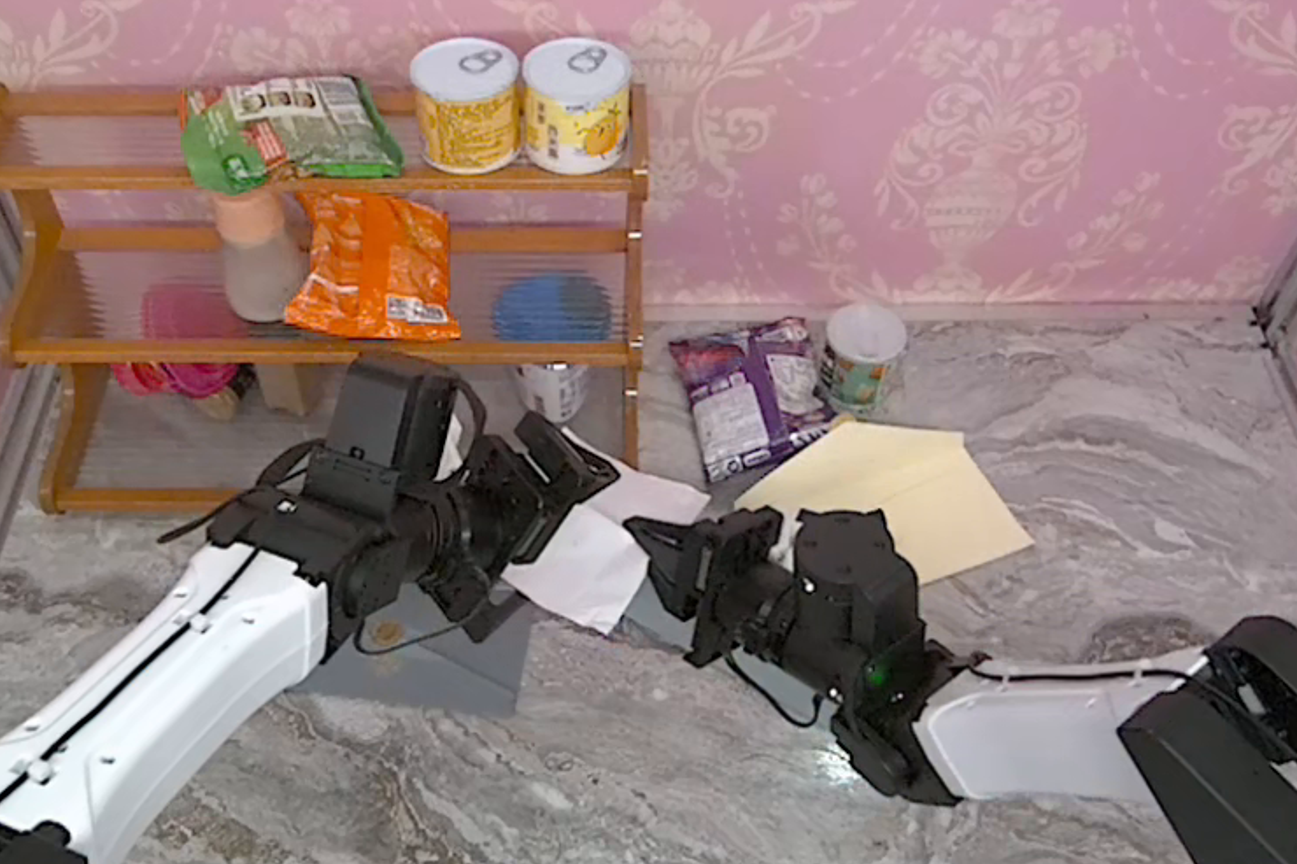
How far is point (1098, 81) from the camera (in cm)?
106.2
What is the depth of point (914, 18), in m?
1.020
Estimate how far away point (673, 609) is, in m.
0.843
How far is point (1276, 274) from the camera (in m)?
1.227
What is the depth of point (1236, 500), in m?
1.098
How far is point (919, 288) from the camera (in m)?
1.251
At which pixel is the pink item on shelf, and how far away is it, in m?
(174, 309), 1.049 m
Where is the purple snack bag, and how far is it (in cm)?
(756, 393), 111.7 cm
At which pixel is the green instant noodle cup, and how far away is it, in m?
(863, 342), 1.116 m
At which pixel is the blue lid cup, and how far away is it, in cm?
(544, 309), 108.0 cm
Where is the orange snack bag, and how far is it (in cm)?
(377, 267), 100.4 cm
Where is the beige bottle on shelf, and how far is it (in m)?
(260, 262), 0.978 m
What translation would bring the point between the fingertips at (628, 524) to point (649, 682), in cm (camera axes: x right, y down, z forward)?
1.8, 12.5, 8.4
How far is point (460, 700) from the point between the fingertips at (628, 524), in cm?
19.7
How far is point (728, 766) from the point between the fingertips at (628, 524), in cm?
19.8
